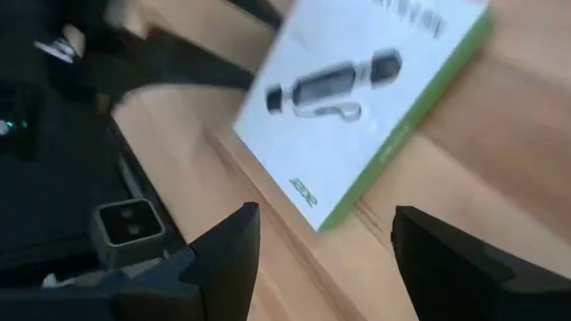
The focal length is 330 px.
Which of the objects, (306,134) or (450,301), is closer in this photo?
(450,301)

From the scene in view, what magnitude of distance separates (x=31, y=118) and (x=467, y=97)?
27.97 inches

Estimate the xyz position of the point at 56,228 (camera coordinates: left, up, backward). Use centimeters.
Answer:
(133.0, -39.8, -196.9)

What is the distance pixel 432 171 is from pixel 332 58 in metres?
0.070

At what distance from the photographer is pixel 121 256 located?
251mm

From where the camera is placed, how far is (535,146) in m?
0.111

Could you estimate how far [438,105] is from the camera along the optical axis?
13.3cm

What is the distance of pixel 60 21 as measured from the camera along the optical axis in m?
0.148

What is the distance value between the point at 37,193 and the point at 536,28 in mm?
2410

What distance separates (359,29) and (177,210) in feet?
0.677

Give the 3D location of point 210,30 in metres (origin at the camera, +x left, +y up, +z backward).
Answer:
(0.053, 0.093, -0.238)

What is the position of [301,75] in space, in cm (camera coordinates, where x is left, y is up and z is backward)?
(-0.8, 4.4, -17.1)

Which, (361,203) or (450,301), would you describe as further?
(361,203)

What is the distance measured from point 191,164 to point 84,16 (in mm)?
134

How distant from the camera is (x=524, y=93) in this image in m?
0.113

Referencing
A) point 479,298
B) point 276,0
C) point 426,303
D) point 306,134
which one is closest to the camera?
point 479,298

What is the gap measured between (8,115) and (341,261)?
690mm

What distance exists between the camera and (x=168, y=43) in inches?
7.25

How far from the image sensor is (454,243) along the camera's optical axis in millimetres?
73

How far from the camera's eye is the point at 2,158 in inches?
23.83

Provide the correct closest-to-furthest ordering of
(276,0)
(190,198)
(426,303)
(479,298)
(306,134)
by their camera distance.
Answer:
1. (479,298)
2. (426,303)
3. (306,134)
4. (276,0)
5. (190,198)

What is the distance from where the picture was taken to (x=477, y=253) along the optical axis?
0.223 feet

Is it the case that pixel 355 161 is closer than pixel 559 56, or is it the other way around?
pixel 559 56
